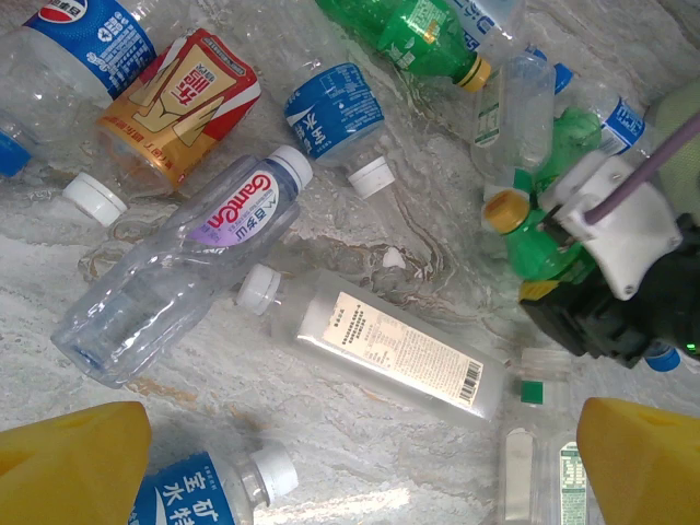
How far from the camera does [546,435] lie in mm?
350

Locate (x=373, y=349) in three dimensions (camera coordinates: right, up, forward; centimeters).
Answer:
(1.2, -5.6, 27.9)

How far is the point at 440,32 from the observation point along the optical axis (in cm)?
34.7

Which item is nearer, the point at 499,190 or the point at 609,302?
the point at 609,302

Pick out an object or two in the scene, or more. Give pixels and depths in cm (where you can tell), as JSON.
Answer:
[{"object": "green bottle", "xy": [525, 235]}, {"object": "flat clear bottle", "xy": [394, 350]}, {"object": "blue-labelled bottle", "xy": [202, 492], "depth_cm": 22.6}]

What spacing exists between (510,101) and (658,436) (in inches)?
14.24

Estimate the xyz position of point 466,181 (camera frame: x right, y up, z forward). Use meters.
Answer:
(0.106, 0.078, 0.409)

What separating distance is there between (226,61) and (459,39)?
8.20 inches

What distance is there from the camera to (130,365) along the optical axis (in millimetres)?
228

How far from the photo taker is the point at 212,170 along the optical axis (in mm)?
309

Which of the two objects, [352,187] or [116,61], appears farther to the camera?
[352,187]

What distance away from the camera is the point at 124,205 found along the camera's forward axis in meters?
0.249

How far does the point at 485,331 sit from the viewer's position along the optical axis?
394mm

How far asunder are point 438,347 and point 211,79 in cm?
22.7

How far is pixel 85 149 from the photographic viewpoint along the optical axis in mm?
276

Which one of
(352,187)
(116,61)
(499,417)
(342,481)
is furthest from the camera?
(499,417)

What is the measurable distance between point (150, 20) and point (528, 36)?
0.404 meters

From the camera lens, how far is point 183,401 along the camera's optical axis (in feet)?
0.918
